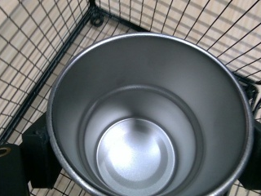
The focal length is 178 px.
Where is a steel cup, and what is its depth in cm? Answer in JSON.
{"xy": [148, 122], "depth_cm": 12.2}
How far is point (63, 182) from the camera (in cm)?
16.6
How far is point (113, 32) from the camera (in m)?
0.20
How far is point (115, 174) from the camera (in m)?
0.10
